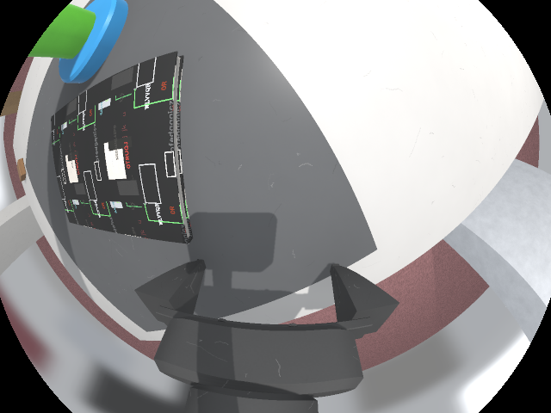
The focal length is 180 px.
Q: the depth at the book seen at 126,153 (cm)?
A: 9 centimetres
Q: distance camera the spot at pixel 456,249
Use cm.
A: 59 centimetres
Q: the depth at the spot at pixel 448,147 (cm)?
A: 9 centimetres
